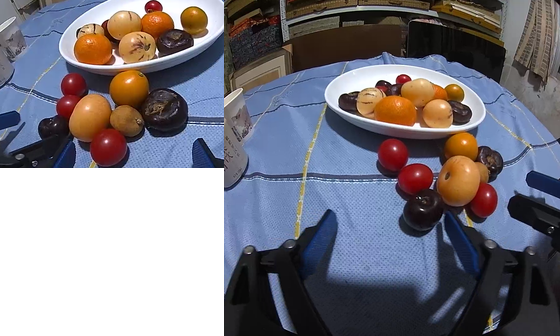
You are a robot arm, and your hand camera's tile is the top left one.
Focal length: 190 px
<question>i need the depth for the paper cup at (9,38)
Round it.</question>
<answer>That's 34 centimeters.</answer>
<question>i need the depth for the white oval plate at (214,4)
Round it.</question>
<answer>That's 26 centimeters.</answer>
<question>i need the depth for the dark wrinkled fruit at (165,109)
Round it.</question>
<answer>That's 16 centimeters.</answer>
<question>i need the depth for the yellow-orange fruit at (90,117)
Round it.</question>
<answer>That's 16 centimeters.</answer>
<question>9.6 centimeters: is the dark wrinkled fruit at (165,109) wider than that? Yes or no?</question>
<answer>no</answer>
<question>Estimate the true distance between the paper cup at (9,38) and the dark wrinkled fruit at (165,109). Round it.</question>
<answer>Looks like 37 centimeters.</answer>
